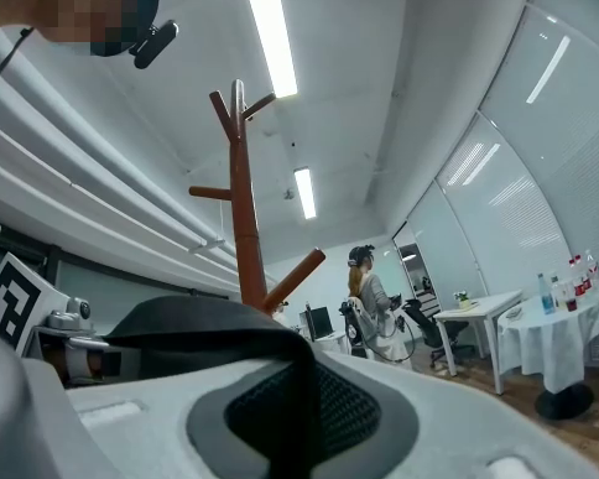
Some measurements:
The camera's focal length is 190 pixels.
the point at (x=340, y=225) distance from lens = 454.6 cm.
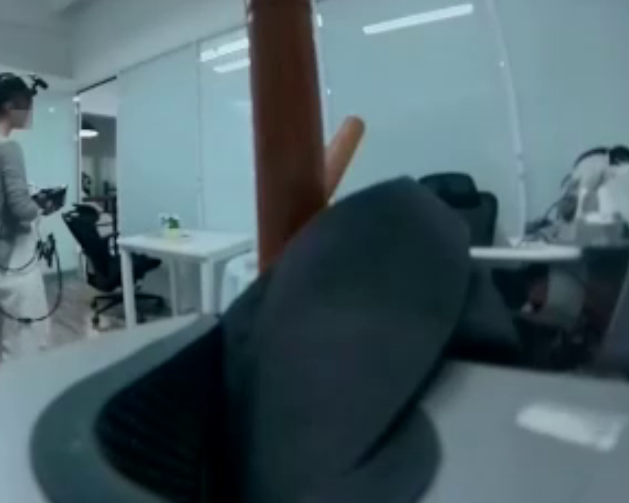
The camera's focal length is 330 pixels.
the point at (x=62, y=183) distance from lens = 314.9 cm.
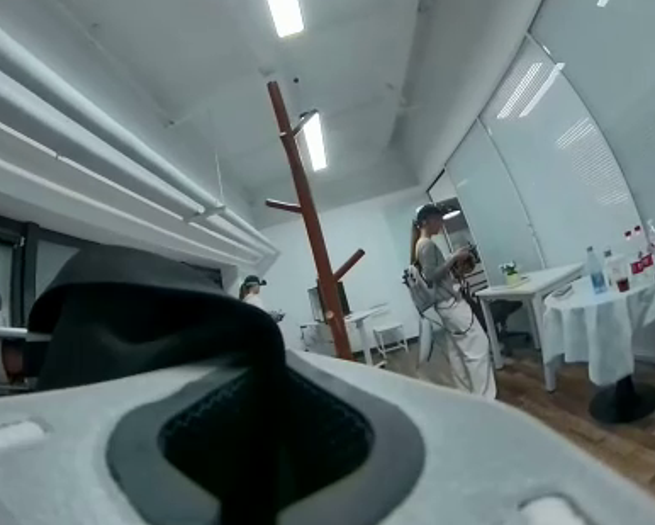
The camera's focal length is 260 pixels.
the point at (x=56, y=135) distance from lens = 67.6 cm.
